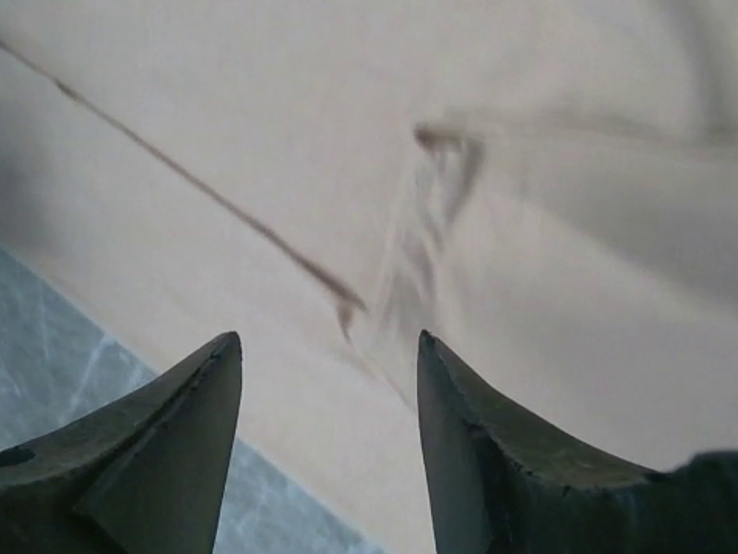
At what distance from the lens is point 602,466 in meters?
0.072

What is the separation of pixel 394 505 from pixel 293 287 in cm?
11.1

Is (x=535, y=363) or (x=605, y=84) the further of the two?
(x=535, y=363)

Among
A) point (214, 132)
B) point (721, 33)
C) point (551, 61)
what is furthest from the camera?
point (214, 132)

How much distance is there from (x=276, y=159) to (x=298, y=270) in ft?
0.159

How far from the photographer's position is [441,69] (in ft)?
0.676

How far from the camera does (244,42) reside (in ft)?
0.787

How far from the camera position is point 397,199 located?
23.0cm

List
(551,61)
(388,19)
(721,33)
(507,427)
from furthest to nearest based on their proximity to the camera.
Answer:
1. (388,19)
2. (551,61)
3. (721,33)
4. (507,427)

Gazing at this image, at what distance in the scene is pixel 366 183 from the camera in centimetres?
23.5

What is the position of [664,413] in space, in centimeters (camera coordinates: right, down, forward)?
(10.0, 4.6, 20.8)

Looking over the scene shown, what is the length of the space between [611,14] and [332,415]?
0.643 feet

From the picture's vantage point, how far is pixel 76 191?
0.321m

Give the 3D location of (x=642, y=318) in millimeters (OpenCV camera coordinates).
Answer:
(90, 14, 202)

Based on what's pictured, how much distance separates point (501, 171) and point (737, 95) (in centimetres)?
7.0

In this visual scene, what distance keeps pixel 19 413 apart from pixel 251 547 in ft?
0.708

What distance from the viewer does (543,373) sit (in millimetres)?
225

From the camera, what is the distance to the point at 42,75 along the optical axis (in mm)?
304

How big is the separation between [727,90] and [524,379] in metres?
0.115

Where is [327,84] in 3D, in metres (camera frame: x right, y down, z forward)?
(-0.016, -0.072, 0.229)

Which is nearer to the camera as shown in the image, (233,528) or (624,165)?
(624,165)

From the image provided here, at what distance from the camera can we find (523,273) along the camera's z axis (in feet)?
0.710

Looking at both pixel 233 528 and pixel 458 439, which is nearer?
pixel 458 439
